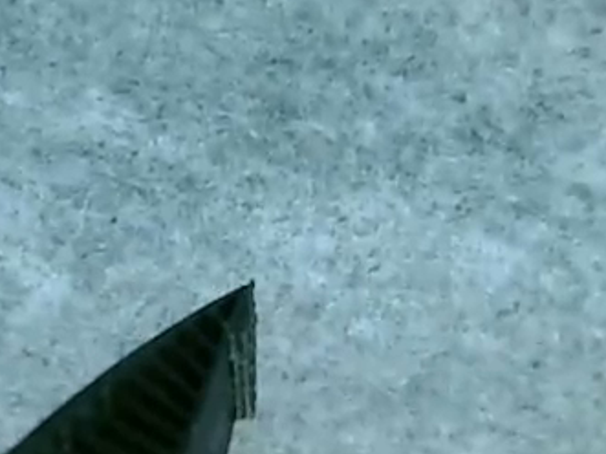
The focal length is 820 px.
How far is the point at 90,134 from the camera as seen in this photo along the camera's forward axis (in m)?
0.125

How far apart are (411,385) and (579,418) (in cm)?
2.9

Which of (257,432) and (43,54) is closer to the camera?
(43,54)

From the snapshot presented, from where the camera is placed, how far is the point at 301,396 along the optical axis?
140 mm

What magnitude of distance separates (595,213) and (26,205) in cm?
8.8

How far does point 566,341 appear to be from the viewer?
0.136m

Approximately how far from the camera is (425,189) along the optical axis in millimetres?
127

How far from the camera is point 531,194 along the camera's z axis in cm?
12.8

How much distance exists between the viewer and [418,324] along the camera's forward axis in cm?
13.5

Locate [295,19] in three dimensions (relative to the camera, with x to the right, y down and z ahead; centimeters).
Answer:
(-0.1, -3.0, 11.9)

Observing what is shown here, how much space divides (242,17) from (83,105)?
0.090 feet

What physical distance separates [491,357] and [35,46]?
86 millimetres

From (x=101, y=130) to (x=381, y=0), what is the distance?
0.046 m

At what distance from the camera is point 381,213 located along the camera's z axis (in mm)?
129

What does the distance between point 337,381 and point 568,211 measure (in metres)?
0.046

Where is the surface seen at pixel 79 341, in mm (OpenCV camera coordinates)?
(-36, 19, 136)

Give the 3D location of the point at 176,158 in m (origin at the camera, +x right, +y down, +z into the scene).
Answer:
(-0.019, -0.011, 0.126)

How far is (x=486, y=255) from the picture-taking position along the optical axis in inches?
5.15

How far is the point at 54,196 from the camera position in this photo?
12.8 centimetres
